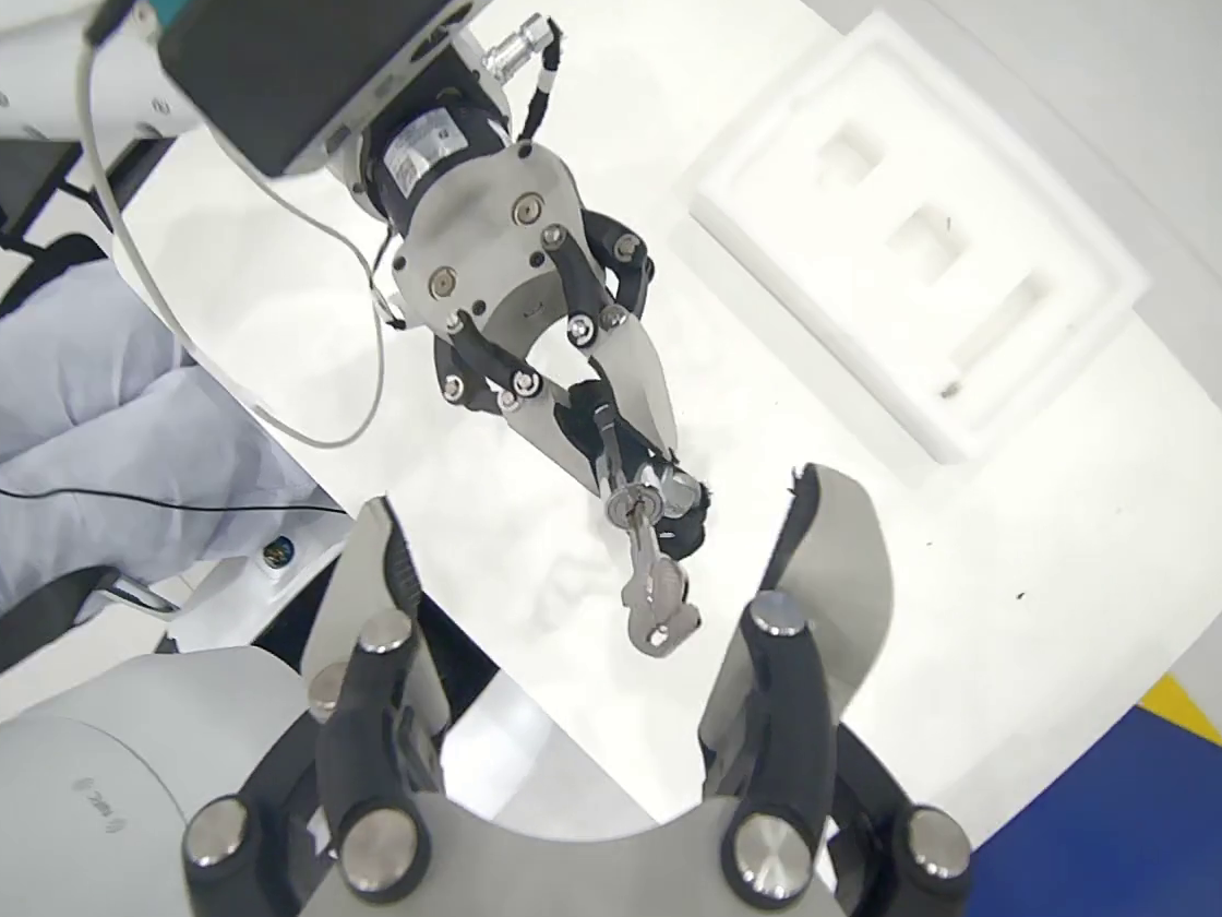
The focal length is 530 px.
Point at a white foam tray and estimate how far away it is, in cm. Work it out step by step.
Pixel: (881, 200)
Edge pixels: (819, 340), (1020, 139)
Apparent size = √((1020 − 819)² + (340 − 139)²) = 284 px
Actual size ≈ 21.9 cm
Distance from the camera = focal length × actual size ÷ apparent size = 530 × 21.9 ÷ 284 = 40.9 cm
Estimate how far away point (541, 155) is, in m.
0.175
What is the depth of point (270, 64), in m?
0.097
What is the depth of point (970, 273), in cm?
38.7
